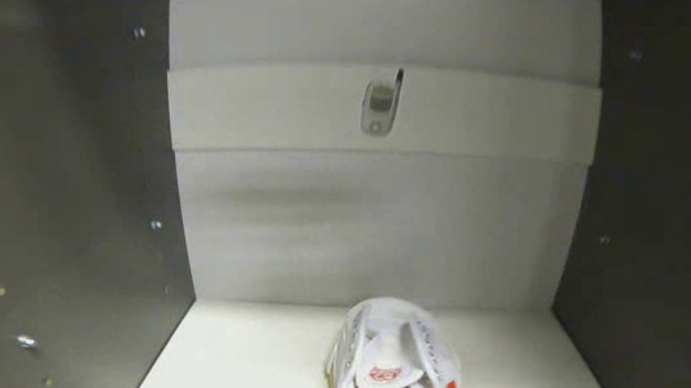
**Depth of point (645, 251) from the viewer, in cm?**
Point (645, 251) sits about 23.2cm away.

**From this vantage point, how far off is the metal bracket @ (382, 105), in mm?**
It's 320mm away.

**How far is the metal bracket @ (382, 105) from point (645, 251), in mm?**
Approximately 225mm.

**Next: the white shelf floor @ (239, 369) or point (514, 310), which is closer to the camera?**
The closer one is the white shelf floor @ (239, 369).

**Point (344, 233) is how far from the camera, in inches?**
The camera is 13.7in from point (344, 233).

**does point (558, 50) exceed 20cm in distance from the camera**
Yes.

